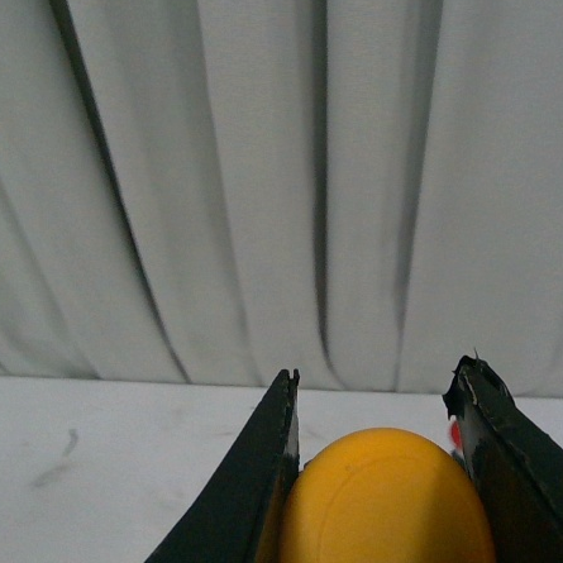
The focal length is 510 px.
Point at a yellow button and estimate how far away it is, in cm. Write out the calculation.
Location: (383, 496)
Opposite edges: (290, 495), (476, 495)
Size in the image = 476 - 290 = 186 px
Physical size: about 2.9 cm
Distance from the camera = focal length * physical size / size in the image = 510 * 2.9 / 186 = 8.0 cm
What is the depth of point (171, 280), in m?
0.466
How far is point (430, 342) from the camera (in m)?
0.461
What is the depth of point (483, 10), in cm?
30.2
